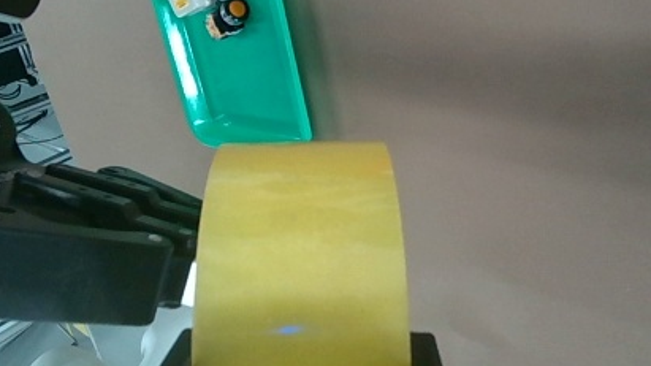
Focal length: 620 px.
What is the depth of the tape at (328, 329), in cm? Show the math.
Real span ≈ 5.0 cm
Edges: (193, 331), (407, 329)
Apparent span = √((407 - 193)² + (331 - 329)²) = 214 px
Distance = focal length × real span / apparent span = 620 × 5.0 / 214 = 14.5 cm
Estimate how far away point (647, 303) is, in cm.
59.6
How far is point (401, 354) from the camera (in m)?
0.143
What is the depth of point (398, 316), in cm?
14.5
